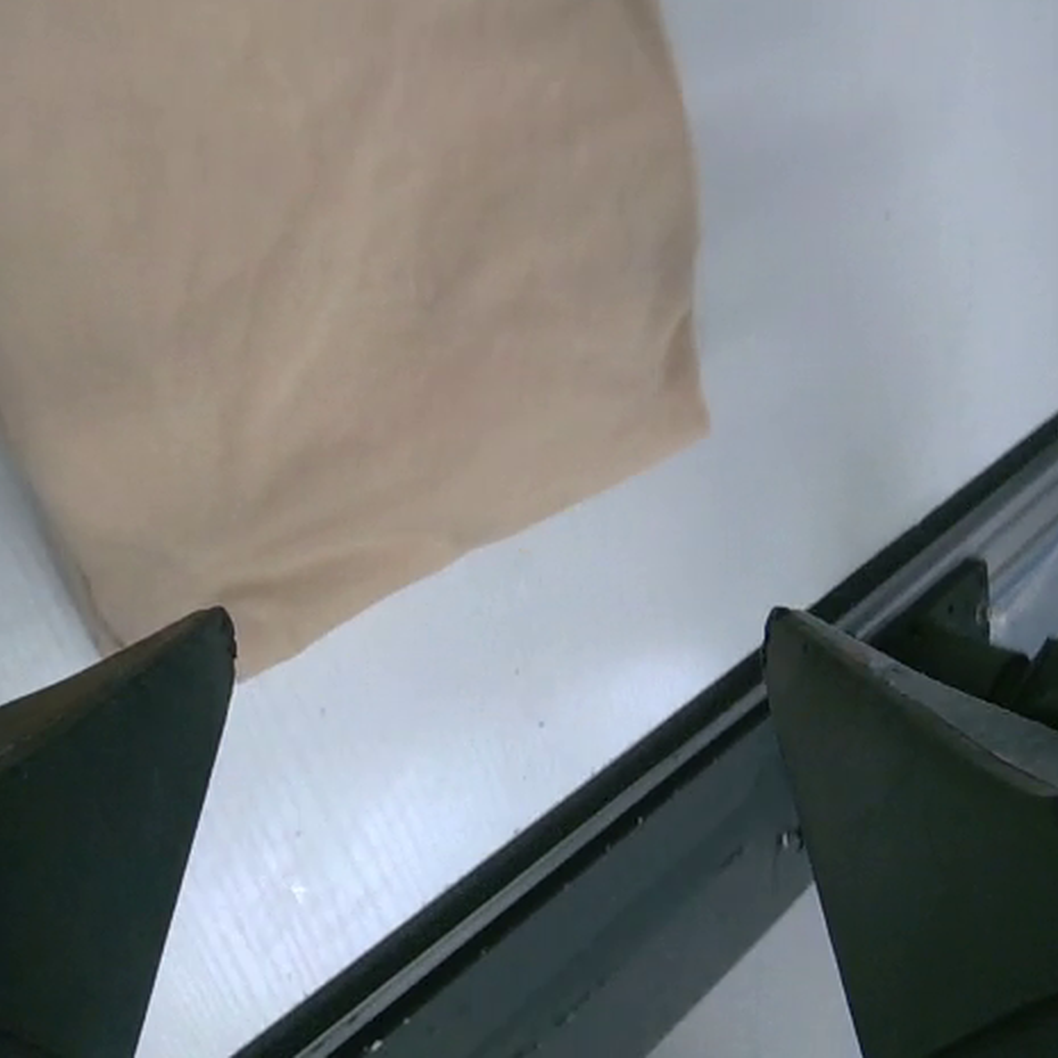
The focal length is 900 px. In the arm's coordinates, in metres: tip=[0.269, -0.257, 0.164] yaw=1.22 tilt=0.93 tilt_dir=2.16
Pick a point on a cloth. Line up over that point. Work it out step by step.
Cloth: at (315, 249)
Going straight down, the gripper lands at: (207, 519)
Error right in the picture ≈ 0.039 m
Error up in the picture ≈ 0.078 m
Picture right, in the arm's axes = (cos(yaw), sin(yaw)) = (cos(1.22), sin(1.22)) = (0.344, 0.939)
Picture up, in the arm's axes = (-sin(yaw), cos(yaw)) = (-0.939, 0.344)
Move = error right × picture right + error up × picture up = 0.039 × (0.344, 0.939) + 0.078 × (-0.939, 0.344) = (-0.060, 0.063) m
Target = tip + move = (0.269, -0.257) + (-0.060, 0.063) = (0.209, -0.194) m
Distance to move = √((-0.060)² + 0.063²) = 0.087 m
Lined up before moving (within 0.02 m)? 0.087 ≥ 0.02, so no
